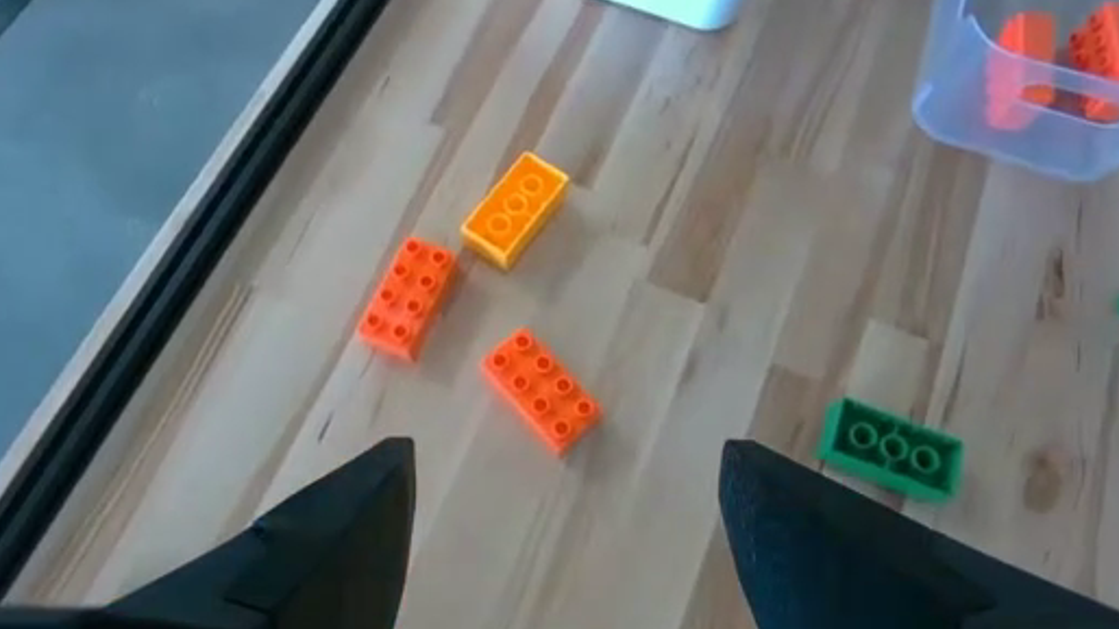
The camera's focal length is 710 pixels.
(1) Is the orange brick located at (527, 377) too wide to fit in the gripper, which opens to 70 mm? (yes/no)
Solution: No
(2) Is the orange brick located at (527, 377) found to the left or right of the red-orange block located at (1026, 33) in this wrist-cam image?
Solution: left
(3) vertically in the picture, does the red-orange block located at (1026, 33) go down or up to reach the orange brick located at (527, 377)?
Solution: down
